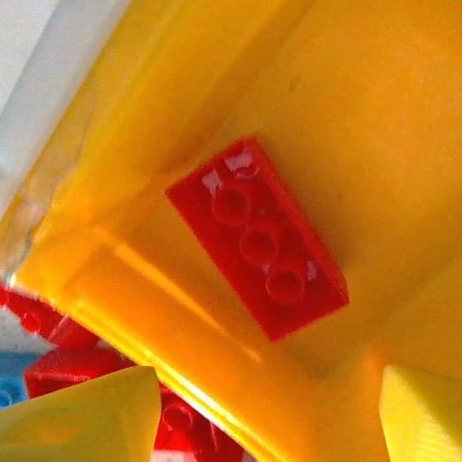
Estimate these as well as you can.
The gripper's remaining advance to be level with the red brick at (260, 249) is 48 millimeters.
